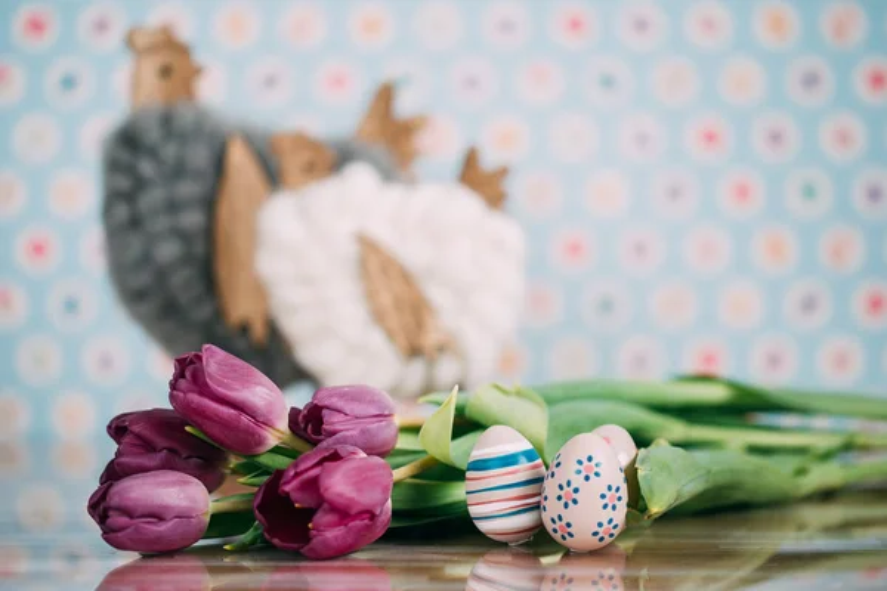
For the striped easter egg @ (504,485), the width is 4 cm.
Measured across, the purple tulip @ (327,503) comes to 5 cm.
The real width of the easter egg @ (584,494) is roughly 4 cm.
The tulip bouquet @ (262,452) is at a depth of 65 cm.
